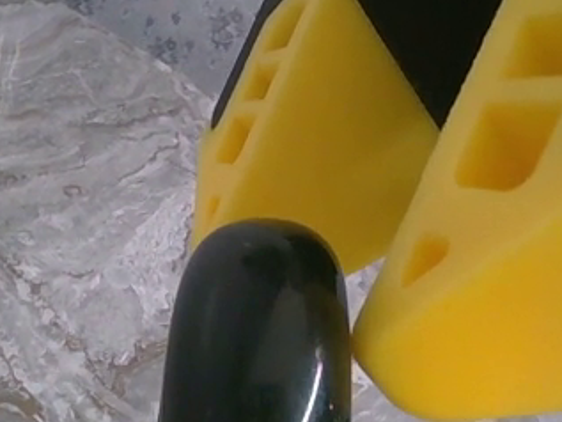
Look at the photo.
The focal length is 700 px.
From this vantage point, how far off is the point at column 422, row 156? Depth: 140 millimetres.
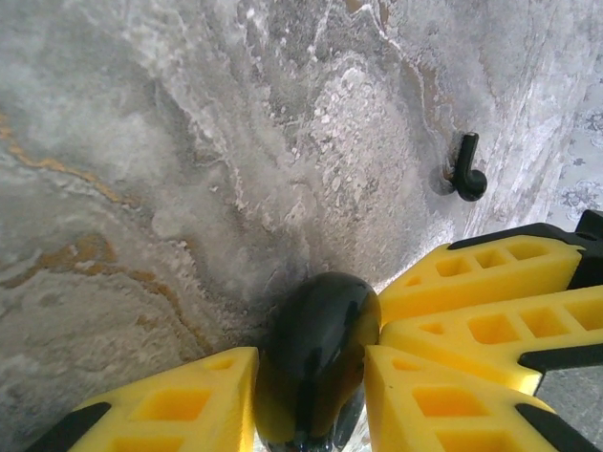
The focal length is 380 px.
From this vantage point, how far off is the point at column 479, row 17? Depth: 147 millimetres.
